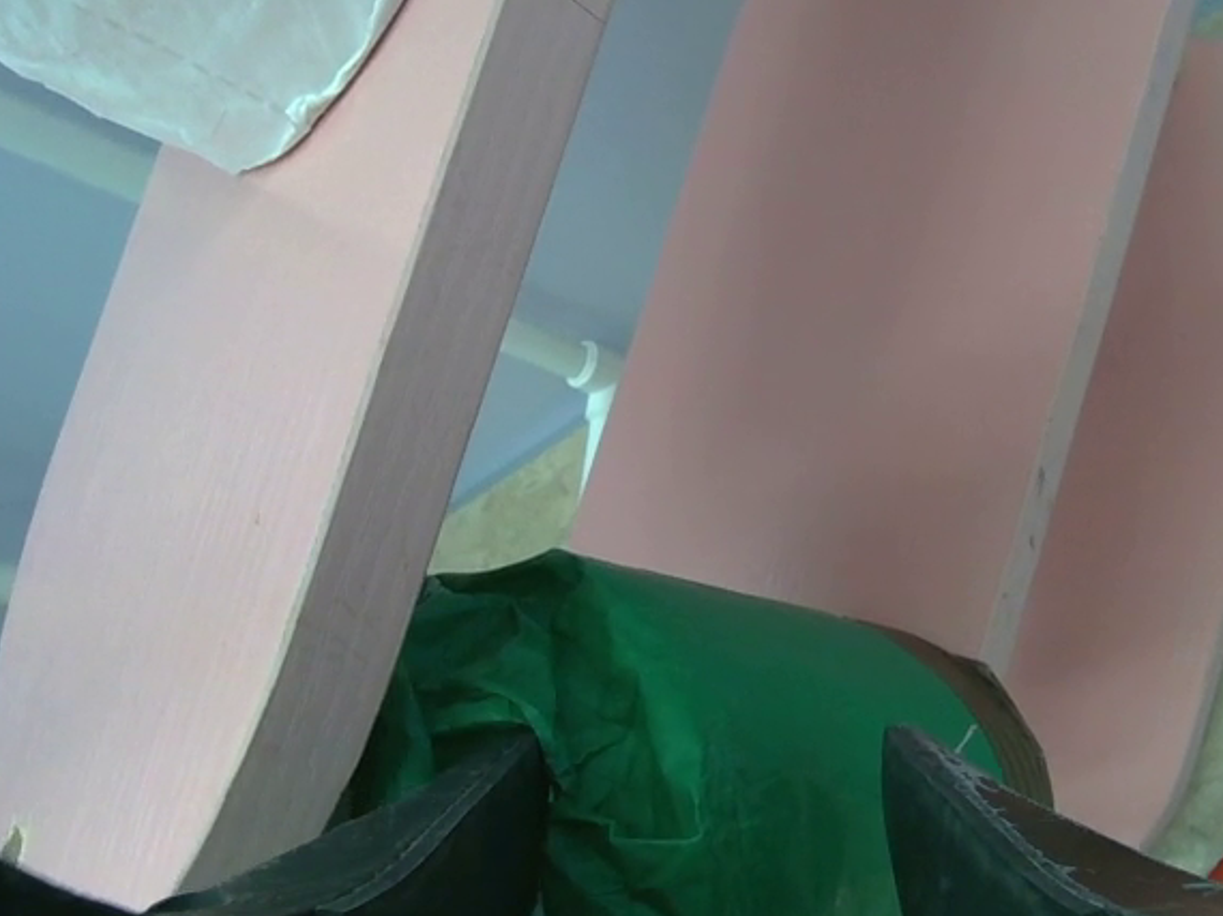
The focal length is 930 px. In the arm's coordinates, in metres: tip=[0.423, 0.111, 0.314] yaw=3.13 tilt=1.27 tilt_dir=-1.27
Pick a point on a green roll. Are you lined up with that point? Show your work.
Green roll: at (724, 773)
Going straight down, the gripper lands at: (711, 734)
Offset right in the picture: about 0.007 m
Offset up in the picture: about -0.007 m
Picture right, in the arm's axes = (cos(yaw), sin(yaw)) = (cos(3.13), sin(3.13)) = (-1.000, 0.012)
Picture up, in the arm's axes = (-sin(yaw), cos(yaw)) = (-0.012, -1.000)
Move = offset right * picture right + offset up * picture up = 0.007 * (-1.000, 0.012) + (-0.007) * (-0.012, -1.000) = (-0.007, 0.007) m
Goal = tip + move = (0.423, 0.111) + (-0.007, 0.007) = (0.416, 0.118) m
Distance to move = sqrt((-0.007)^2 + 0.007^2) = 0.010 m
Lined up (within 0.02 m)? 0.010 < 0.02, so yes
